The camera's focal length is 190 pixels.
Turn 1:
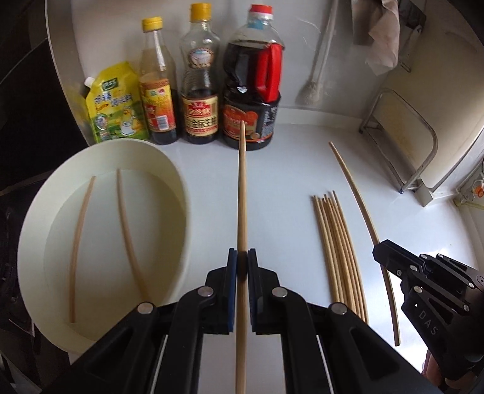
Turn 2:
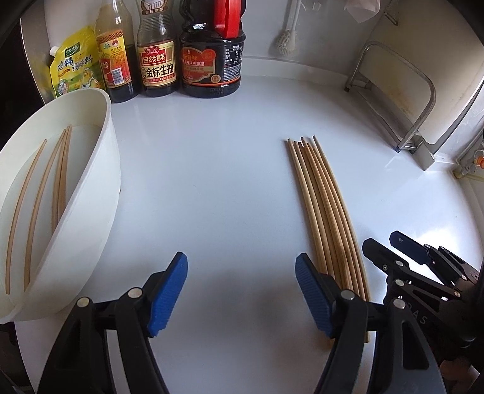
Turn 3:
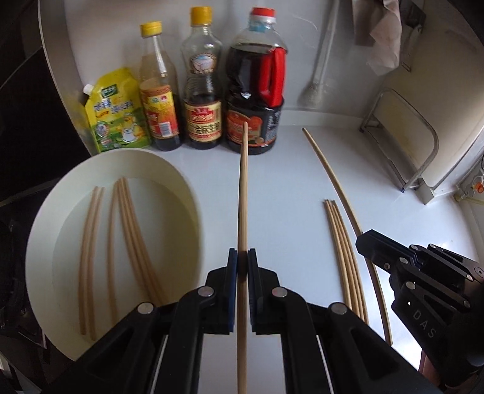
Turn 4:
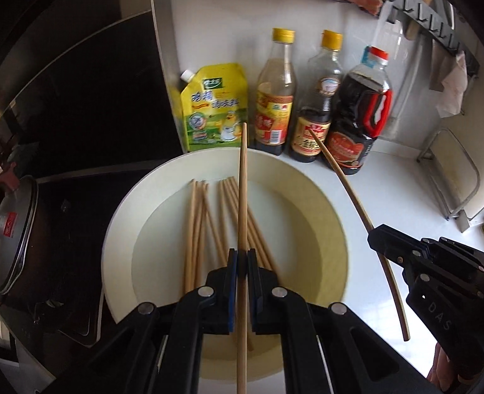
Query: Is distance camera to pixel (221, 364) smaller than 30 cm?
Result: yep
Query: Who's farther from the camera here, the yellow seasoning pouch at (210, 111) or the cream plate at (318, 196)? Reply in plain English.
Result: The yellow seasoning pouch, it's more distant.
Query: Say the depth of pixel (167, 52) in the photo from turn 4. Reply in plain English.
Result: 21.9 cm, roughly.
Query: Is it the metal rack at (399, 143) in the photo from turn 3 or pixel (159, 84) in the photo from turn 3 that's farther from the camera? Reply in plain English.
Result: The metal rack at (399, 143) in the photo from turn 3, by depth.
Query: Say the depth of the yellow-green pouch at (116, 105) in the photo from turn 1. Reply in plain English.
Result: Somewhere near 29.5 cm.
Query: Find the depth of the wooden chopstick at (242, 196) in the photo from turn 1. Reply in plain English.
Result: It's 15.2 cm away.
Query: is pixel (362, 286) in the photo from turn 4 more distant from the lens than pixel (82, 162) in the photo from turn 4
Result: nope
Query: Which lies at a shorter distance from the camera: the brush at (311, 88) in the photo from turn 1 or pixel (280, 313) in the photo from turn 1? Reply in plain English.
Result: Pretty sure it's pixel (280, 313) in the photo from turn 1.
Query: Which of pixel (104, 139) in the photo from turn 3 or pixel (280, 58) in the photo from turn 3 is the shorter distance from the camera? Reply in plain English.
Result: Pixel (280, 58) in the photo from turn 3 is closest.
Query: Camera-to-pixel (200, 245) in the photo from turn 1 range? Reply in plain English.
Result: Approximately 24.5 cm.
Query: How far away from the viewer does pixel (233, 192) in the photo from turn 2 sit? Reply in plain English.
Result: Estimated at 19.2 cm.
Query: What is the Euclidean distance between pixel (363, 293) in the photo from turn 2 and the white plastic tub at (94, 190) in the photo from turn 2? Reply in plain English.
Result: The distance is about 24.4 cm.
